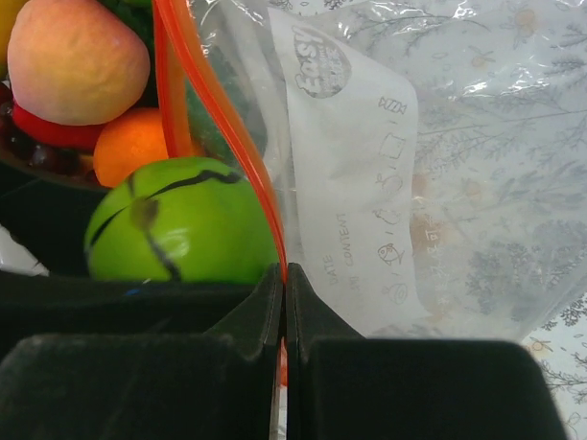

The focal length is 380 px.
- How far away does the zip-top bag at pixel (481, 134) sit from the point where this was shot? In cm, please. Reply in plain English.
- About 29 centimetres from the camera.
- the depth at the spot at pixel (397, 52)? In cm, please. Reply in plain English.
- 31 centimetres from the camera.
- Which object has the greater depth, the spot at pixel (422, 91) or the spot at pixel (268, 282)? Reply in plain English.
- I'd go with the spot at pixel (422, 91).
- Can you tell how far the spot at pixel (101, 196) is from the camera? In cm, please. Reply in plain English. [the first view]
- Maybe 18 centimetres.
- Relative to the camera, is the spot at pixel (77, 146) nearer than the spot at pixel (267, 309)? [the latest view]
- no
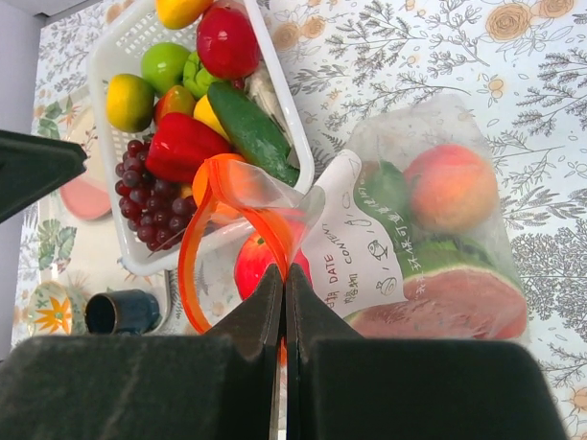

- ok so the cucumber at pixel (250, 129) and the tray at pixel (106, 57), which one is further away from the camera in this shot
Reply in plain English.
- The tray is the farther one.
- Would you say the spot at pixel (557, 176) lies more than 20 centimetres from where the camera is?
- yes
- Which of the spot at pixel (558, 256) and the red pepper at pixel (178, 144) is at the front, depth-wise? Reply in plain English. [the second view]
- Closer: the spot at pixel (558, 256)
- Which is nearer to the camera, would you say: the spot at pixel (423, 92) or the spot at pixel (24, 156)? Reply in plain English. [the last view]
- That would be the spot at pixel (24, 156).
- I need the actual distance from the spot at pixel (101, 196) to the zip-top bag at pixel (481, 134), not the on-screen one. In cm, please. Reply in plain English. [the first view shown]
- Roughly 27 centimetres in a straight line.
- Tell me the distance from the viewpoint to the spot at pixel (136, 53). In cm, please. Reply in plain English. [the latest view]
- 54 centimetres or so.
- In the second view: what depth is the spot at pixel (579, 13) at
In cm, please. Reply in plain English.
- About 36 centimetres from the camera.
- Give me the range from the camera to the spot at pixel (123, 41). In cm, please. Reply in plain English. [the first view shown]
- The camera is 21 centimetres from the spot at pixel (123, 41).
